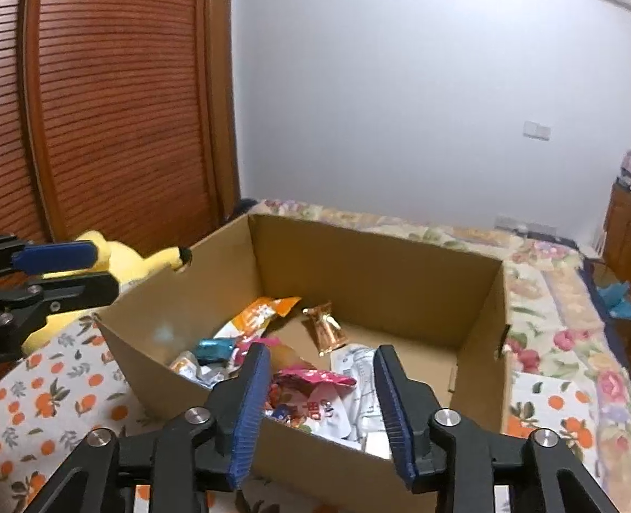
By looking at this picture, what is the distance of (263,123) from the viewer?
2128mm

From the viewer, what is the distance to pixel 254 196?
2417mm

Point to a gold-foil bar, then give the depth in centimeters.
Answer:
(324, 328), 37.7 centimeters

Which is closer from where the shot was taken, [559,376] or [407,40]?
[559,376]

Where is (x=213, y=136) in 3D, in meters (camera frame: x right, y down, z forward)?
(-0.399, -0.470, 1.222)

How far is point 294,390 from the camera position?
0.287 metres

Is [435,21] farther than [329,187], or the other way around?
[329,187]

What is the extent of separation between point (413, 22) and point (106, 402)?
2051 millimetres

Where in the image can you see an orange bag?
[260, 314]

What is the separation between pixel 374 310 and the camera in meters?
0.384

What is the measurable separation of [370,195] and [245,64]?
1219 mm

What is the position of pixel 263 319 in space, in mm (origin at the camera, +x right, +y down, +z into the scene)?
(-60, 73, 387)

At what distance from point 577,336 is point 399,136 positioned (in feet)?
4.908

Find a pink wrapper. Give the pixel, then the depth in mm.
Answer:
(316,379), 279 mm

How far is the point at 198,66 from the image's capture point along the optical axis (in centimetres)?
104.9

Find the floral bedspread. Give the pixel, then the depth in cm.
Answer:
(560,286), 90.7 cm

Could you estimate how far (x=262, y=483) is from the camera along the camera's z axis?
0.227 m

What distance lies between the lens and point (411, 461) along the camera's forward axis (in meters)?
0.068

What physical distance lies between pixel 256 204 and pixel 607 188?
2002 millimetres

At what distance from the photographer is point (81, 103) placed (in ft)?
2.210
